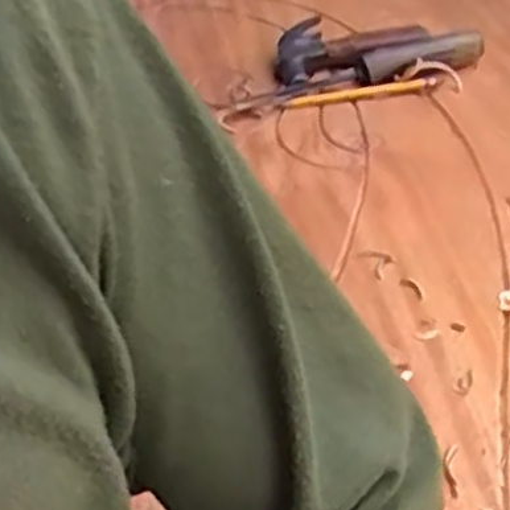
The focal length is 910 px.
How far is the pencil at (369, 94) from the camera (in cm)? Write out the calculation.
Edge pixels: (281, 105), (438, 82)
True span across the view ≈ 14.3 cm
Apparent span = √((438 − 281)² + (105 − 82)²) = 159 px
Depth = focal length × true span ÷ apparent span = 910 × 14.3 ÷ 159 = 81.8 cm
